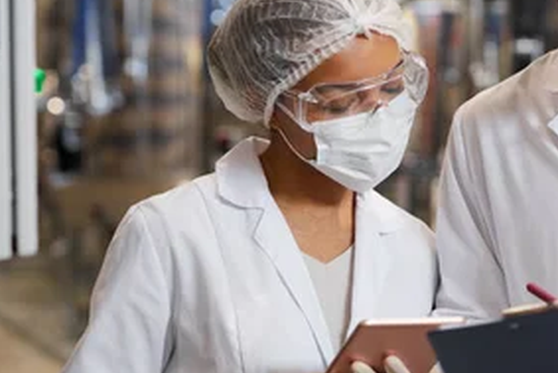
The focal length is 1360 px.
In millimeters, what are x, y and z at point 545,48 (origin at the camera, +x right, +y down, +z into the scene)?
(931, -484, 4728)

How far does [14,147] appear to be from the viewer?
55.2 inches

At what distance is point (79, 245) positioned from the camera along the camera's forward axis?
24.0ft

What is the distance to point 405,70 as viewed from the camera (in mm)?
1687

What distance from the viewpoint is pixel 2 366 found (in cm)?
613

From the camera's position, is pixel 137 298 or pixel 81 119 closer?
pixel 137 298

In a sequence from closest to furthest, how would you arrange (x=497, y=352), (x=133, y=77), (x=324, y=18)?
(x=497, y=352) → (x=324, y=18) → (x=133, y=77)

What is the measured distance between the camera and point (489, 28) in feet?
17.6

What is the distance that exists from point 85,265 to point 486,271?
6416mm

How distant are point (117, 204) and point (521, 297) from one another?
467cm

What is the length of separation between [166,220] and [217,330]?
0.15 meters

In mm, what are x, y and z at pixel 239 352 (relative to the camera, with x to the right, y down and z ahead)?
(-46, 192, 1594)

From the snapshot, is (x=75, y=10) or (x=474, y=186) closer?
(x=474, y=186)

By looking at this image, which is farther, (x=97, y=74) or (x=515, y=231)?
(x=97, y=74)

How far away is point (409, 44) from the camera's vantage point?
173 centimetres

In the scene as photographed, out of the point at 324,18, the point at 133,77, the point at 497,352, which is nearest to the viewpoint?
the point at 497,352

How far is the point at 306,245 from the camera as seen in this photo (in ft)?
5.51

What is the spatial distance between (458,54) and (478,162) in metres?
3.56

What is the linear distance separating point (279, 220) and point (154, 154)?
4.72m

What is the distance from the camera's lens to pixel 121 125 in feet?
21.0

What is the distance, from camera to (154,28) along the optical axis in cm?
637

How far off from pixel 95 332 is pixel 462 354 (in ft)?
1.50

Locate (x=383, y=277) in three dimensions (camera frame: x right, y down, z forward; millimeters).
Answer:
(128, 111, 1661)
